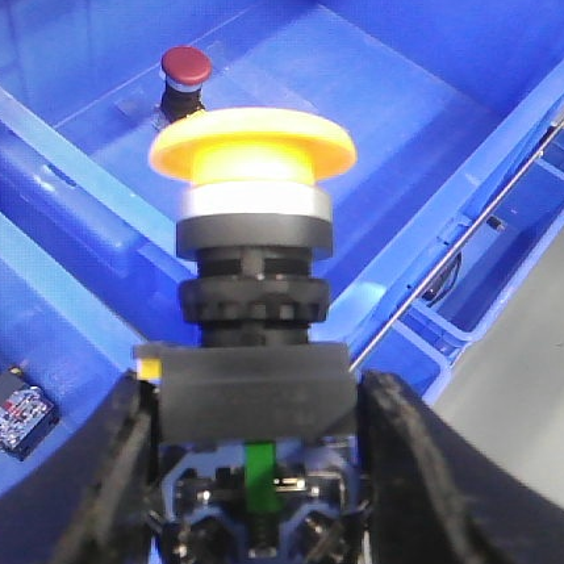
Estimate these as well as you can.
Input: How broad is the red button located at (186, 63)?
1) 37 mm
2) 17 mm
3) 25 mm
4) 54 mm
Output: 1) 37 mm
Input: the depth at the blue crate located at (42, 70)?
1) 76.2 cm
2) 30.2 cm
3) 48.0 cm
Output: 3) 48.0 cm
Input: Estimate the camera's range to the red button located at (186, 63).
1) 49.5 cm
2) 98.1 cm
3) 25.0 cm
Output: 1) 49.5 cm
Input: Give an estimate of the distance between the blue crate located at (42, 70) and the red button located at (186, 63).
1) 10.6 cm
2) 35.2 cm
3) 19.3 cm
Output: 1) 10.6 cm
